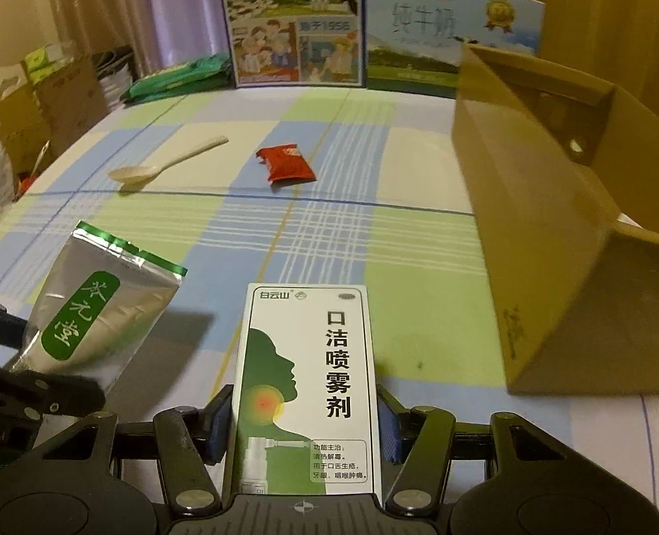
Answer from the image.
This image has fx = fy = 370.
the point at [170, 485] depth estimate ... 5.5 cm
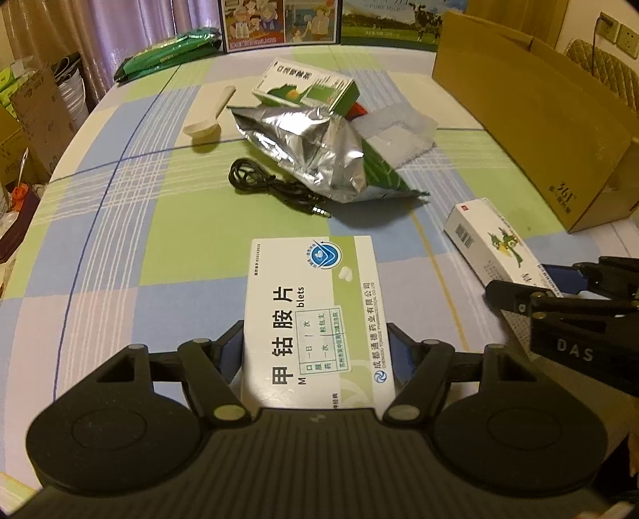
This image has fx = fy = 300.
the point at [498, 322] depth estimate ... 17.9 cm
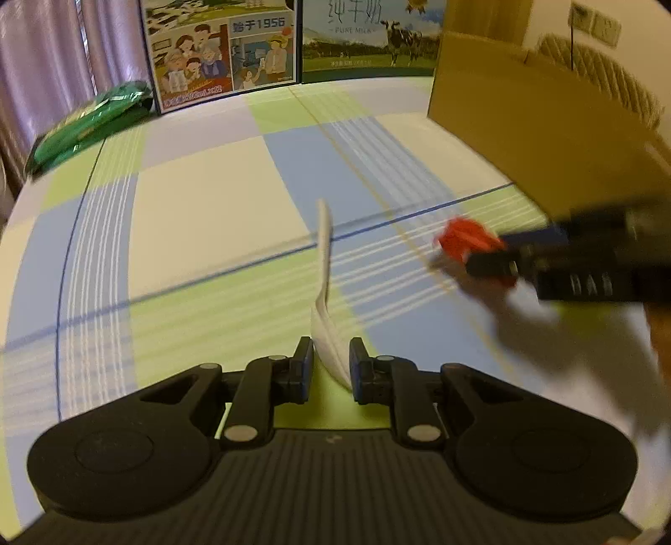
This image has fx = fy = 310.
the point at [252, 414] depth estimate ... 6.8 cm
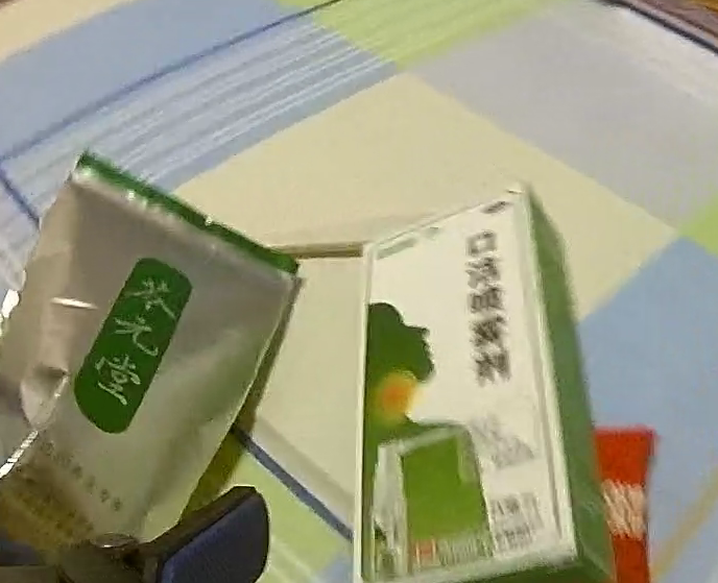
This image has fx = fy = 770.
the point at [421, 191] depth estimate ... 29.4 cm
